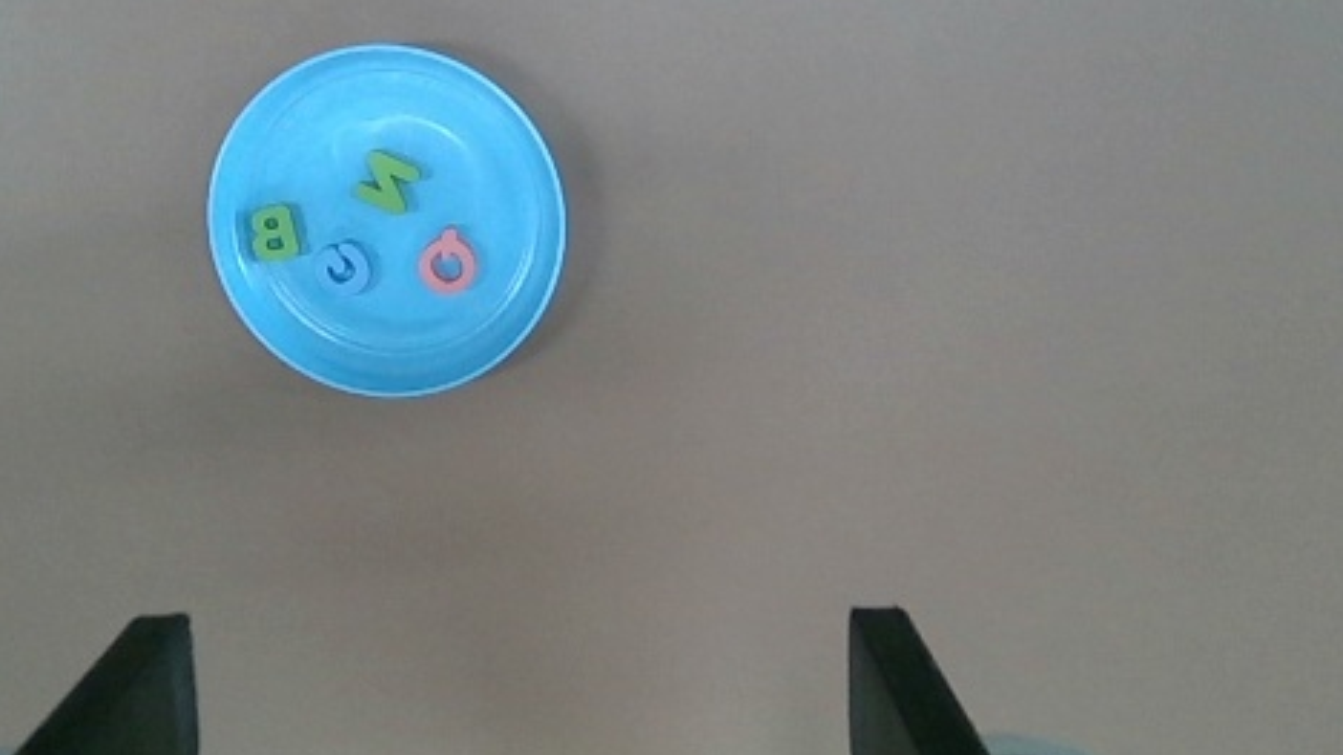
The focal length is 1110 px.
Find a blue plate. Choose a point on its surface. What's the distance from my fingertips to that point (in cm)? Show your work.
Where the fingertips would meet: pixel (521, 630), depth ≈ 16.4 cm
Blue plate: pixel (388, 233), depth ≈ 63.4 cm
Ahead = object depth - fingertip depth = 63.4 - 16.4 = 47.0 cm
Right of the fingertips ≈ -10.7 cm
Down from the fingertips ≈ -5.5 cm
Distance = √(ahead² + right² + down²) = √(47.0² + (-10.7)² + (-5.5)²) = 48.5 cm
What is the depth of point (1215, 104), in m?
0.606
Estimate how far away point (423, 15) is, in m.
0.616
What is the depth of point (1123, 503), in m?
0.653
